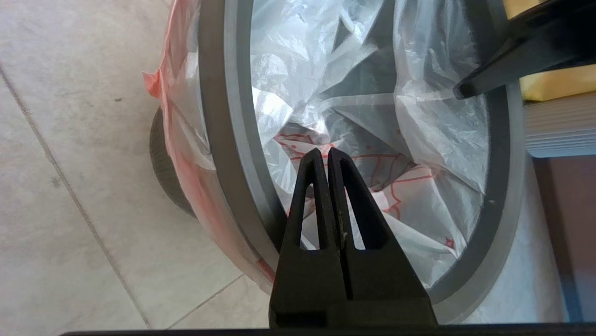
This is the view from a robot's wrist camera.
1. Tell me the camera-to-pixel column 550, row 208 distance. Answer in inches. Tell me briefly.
It's 41.1 in away.
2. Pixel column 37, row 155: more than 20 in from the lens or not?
no
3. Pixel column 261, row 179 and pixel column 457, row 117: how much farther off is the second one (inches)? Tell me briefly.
Looks like 5.8 in.
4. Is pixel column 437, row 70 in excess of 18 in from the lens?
no
